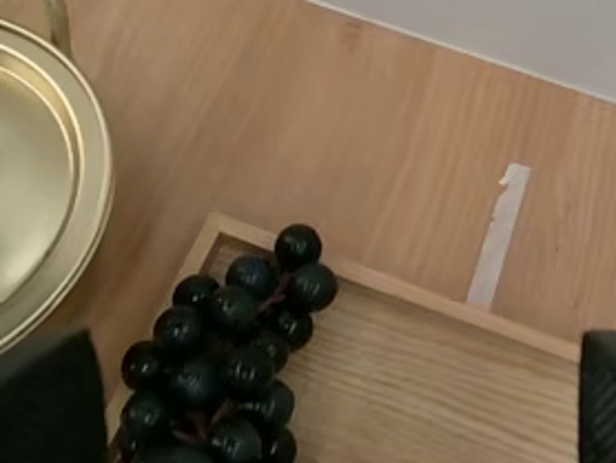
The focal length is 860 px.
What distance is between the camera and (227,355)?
34.8cm

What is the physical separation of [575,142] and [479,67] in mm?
68

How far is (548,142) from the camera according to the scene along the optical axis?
447 millimetres

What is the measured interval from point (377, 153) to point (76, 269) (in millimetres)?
167

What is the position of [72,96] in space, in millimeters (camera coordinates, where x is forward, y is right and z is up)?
(374, -98, 58)

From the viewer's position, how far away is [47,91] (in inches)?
14.94

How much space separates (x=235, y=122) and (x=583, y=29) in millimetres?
186

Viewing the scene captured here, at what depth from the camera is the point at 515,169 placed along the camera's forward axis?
440 mm

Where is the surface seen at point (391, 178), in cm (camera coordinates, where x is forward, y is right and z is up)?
(43.9, 4.3, 2.7)

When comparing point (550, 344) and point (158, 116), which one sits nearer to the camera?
point (550, 344)

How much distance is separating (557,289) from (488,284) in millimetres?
34

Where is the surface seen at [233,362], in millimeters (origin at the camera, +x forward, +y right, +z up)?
(340, -27, -49)

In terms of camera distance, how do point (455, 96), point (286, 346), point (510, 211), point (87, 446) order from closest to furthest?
point (87, 446) < point (286, 346) < point (510, 211) < point (455, 96)

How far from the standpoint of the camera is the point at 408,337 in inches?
15.56

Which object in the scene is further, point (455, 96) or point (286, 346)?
point (455, 96)

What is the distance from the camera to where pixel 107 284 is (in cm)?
41.8

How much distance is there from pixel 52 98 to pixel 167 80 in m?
0.096

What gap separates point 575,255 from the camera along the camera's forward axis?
0.420 meters

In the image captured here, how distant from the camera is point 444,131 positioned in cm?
45.0

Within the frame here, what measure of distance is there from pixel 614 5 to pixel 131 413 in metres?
0.280

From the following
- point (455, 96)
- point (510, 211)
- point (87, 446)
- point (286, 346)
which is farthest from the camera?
point (455, 96)

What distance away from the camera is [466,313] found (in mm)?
384

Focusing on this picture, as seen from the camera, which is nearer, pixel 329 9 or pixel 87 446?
pixel 87 446
